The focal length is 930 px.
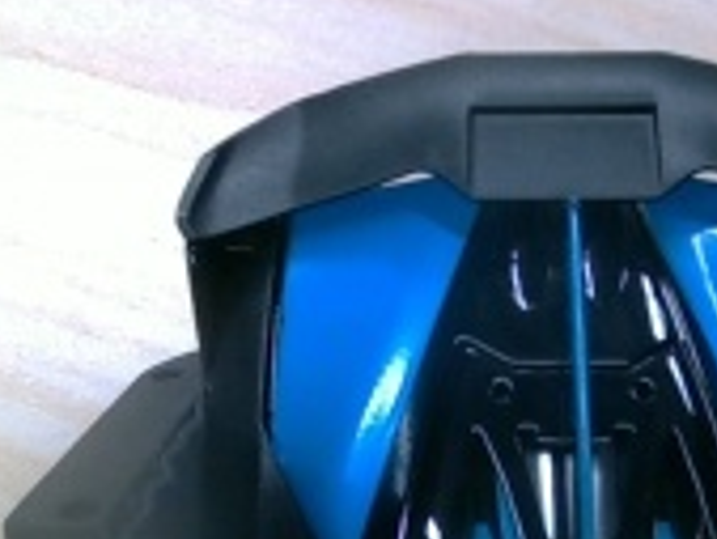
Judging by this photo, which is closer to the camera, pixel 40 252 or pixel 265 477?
pixel 265 477

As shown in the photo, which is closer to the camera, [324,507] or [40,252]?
[324,507]

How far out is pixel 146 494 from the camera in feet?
0.233

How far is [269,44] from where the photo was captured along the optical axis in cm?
14.3

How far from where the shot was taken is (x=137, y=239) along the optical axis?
134 mm

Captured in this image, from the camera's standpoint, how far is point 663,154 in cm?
7.5

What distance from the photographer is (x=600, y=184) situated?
7.6 centimetres

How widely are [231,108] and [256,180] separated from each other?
0.202 feet

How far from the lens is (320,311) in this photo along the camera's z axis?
0.078 meters

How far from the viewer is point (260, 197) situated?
80mm

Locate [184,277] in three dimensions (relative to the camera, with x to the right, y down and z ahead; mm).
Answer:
(-23, 1, 130)

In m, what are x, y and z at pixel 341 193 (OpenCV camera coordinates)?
(-0.001, -0.006, 0.079)

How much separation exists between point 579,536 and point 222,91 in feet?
0.301

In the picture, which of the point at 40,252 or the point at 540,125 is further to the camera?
the point at 40,252

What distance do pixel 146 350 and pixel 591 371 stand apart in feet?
0.232

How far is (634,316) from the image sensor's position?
7.4cm

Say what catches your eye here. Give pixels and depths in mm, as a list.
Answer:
- toy car [570,460]: 73 mm
